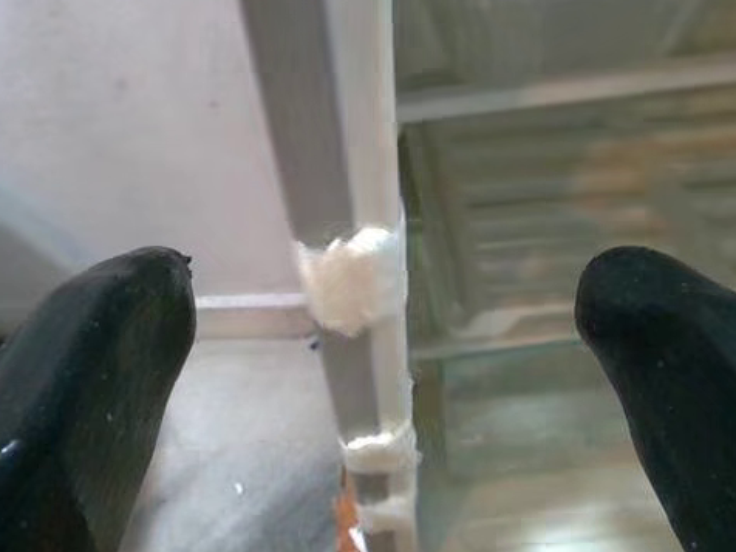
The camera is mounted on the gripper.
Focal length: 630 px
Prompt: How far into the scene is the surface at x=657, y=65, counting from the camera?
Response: 25.0 centimeters.

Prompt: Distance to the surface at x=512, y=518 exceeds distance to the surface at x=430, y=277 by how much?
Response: 13.8 centimeters.

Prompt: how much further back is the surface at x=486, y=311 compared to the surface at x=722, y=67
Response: 11.2 centimeters.

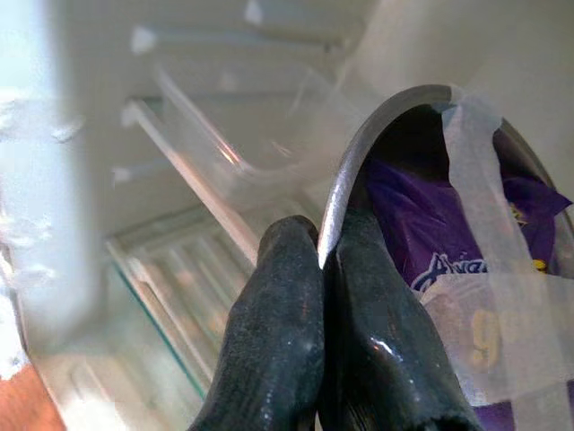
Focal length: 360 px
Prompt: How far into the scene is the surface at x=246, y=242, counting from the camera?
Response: 21.1 centimeters.

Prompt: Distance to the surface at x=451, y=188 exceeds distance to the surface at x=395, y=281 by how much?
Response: 5.5 centimeters.

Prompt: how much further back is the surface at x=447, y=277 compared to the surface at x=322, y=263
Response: 3.7 centimeters.

